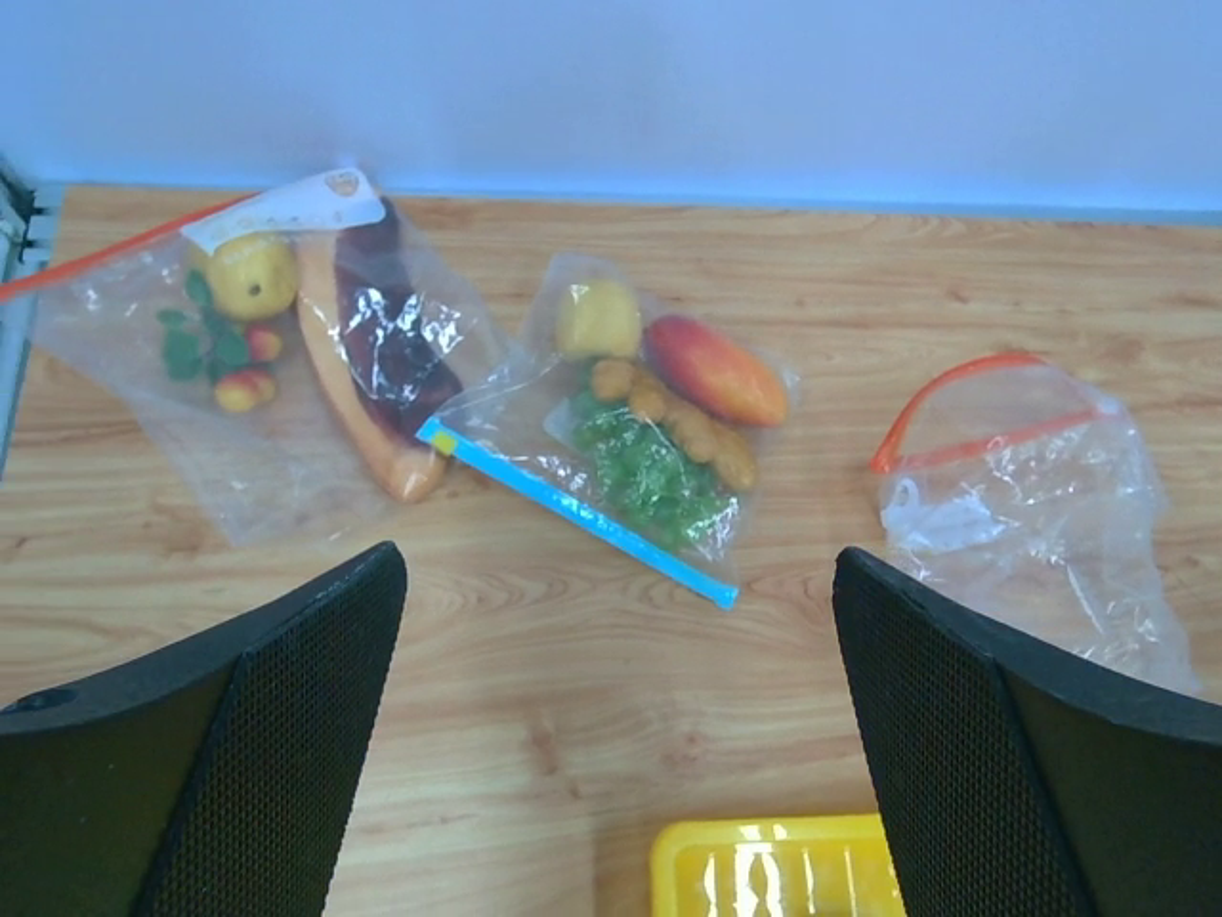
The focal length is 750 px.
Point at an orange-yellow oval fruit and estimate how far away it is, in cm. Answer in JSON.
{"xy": [701, 363], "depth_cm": 50.8}
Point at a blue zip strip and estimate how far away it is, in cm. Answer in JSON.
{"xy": [434, 430], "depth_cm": 46.3}
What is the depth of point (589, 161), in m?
0.603
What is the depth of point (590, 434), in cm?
49.3
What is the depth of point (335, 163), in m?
0.573
